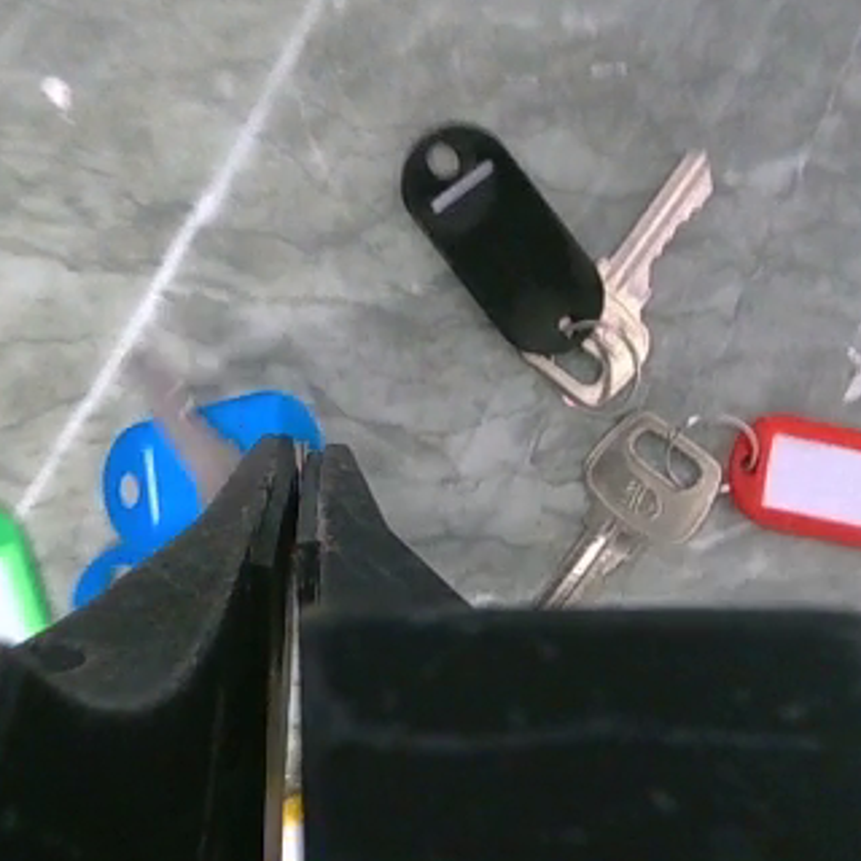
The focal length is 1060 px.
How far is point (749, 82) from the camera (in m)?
0.206
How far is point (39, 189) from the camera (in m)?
0.194
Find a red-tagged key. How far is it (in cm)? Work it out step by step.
Pixel: (830, 482)
Endpoints: (829, 540), (855, 432)
Size in pixels = √((855 − 829)² + (540 − 432)²) = 111 px
Real size ≈ 2.1 cm
Depth = focal length × real size / size in pixels = 1060 × 2.1 / 111 = 20.1 cm
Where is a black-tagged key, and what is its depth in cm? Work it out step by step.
Pixel: (472, 200)
Endpoints: (422, 137), (568, 324)
Size in pixels = √((568 − 422)² + (324 − 137)²) = 237 px
Real size ≈ 4.4 cm
Depth = focal length × real size / size in pixels = 1060 × 4.4 / 237 = 19.7 cm
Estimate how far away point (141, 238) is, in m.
0.195
